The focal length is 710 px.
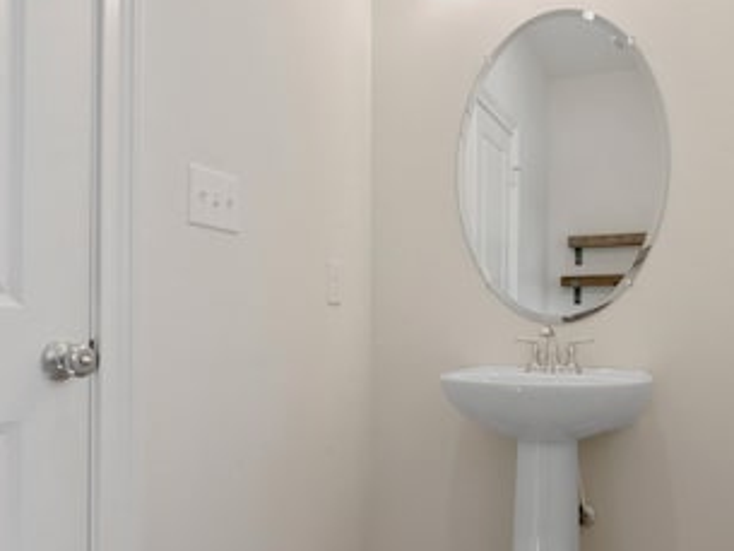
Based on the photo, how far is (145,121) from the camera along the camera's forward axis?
130cm

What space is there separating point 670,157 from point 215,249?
4.07 feet

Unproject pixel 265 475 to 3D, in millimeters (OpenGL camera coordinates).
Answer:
(-231, -466, -1620)

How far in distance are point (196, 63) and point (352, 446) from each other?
1.14 metres

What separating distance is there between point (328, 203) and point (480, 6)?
2.49 ft

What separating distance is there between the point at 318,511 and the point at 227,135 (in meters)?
0.99

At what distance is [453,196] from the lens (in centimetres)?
214

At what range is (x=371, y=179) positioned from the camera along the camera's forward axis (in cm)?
226

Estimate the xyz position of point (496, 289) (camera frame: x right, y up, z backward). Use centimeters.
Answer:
(38, -5, -205)

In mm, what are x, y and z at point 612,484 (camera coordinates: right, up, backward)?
(681, -580, -1883)

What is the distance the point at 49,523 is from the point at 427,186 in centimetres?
144

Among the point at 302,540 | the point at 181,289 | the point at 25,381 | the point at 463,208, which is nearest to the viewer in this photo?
the point at 25,381

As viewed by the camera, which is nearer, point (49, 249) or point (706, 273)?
point (49, 249)

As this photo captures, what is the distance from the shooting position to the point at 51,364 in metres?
1.10

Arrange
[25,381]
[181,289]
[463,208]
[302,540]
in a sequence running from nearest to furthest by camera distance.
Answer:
[25,381] < [181,289] < [302,540] < [463,208]

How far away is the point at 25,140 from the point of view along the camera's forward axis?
1087mm

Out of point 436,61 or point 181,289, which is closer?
point 181,289

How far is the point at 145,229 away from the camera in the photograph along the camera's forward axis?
1.28m

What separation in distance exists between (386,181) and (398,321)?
1.44 ft

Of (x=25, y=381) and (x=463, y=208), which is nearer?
(x=25, y=381)

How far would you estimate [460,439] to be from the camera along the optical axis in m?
2.06

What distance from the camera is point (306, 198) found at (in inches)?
73.6

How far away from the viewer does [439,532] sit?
2.06 m
